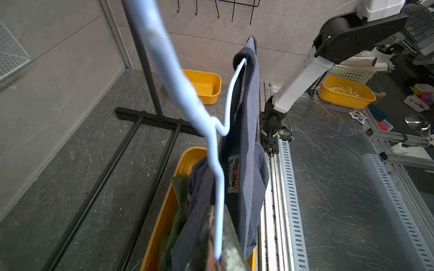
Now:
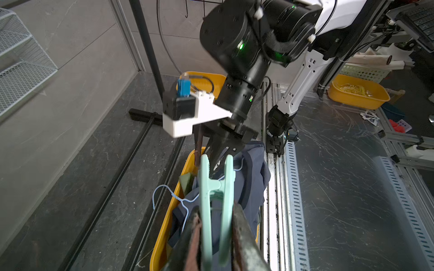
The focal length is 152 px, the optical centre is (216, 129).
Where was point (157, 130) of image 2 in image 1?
[146, 130]
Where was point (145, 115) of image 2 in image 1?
[133, 114]
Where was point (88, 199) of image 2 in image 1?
[66, 207]
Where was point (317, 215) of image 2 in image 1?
[313, 214]
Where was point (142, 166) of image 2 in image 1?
[130, 168]
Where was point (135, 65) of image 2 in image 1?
[122, 62]
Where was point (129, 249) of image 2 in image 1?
[115, 262]
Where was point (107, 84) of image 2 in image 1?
[91, 80]
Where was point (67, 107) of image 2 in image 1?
[43, 104]
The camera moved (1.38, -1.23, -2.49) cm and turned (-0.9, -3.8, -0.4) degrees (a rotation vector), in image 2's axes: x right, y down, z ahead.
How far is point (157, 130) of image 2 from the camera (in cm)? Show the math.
In image 1: (146, 130)
Lens distortion: small
With the camera's turn undone = (146, 130) rotated by (0.9, 3.8, 0.4) degrees = (158, 127)
Disparity in y = 127 − 130 = -3 px, too small to triangulate
Depth by eye ≈ 65.2 cm
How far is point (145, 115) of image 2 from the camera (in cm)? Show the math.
In image 1: (133, 114)
Lens distortion: small
With the camera's turn undone = (133, 114) rotated by (0.9, 3.8, 0.4) degrees = (146, 112)
Disparity in y = 112 − 115 = -3 px, too small to triangulate
Depth by eye ≈ 65.9 cm
